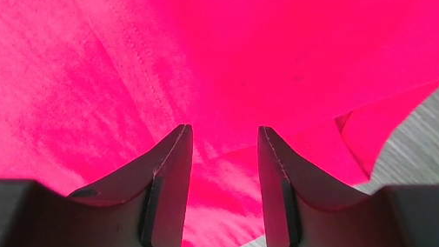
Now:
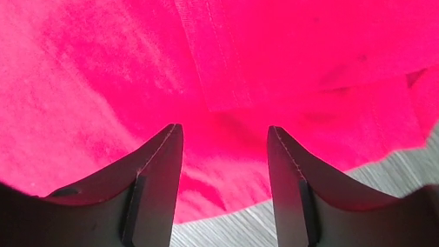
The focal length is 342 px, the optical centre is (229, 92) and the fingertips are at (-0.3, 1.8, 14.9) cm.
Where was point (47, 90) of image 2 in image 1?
[30, 173]
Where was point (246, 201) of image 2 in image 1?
out of view
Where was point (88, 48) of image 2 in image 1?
[58, 134]
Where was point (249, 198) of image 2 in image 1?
out of view
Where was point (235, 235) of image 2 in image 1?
out of view
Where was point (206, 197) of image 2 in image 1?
out of view
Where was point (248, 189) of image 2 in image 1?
[217, 239]
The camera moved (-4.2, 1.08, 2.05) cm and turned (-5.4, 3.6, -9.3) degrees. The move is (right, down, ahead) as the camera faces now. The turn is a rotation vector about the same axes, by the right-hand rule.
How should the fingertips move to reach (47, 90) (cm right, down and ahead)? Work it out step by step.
Match in image 1: (30, 173)
Lens distortion: small
Without the rotation = (30, 173) rotated by (5.4, -3.6, 9.3) degrees = (-5, 107)
Shift in x = -5 - 47 = -52 px
Pixels from centre = -5 - 229 = -234 px
Depth = (focal length * move right - pixels from centre * move ahead) / shift = (342 * (-4.2) - (-234) * 2.05) / (-52) = (-1436.4 - (-479.7)) / (-52) = -956.7 / (-52) = 18.4 cm
Right of the camera = (x - centre x) * depth / focal length = (47 - 229) * 18.4 / 342 = -9.8 cm
Down from the camera = (y - centre y) * depth / focal length = (90 - 92) * 18.4 / 342 = -0.1 cm
Offset = (right, down, depth) - fingertips = (-9.8, -0.1, 18.4) - (-0.3, 1.8, 14.9) = (-9.5, -1.9, 3.5) cm
Between the fingers? no
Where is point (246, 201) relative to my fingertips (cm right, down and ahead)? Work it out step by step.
Match in image 1: out of view, so can't triangulate
Depth: about 19.0 cm
Right of the camera = (x - centre x) * depth / focal length = (246 - 229) * 19.0 / 342 = 0.9 cm
Down from the camera = (y - centre y) * depth / focal length = (201 - 92) * 19.0 / 342 = 6.1 cm
Offset = (right, down, depth) - fingertips = (0.9, 6.1, 19.0) - (-0.3, 1.8, 14.9) = (1.2, 4.3, 4.1) cm
Between the fingers? no
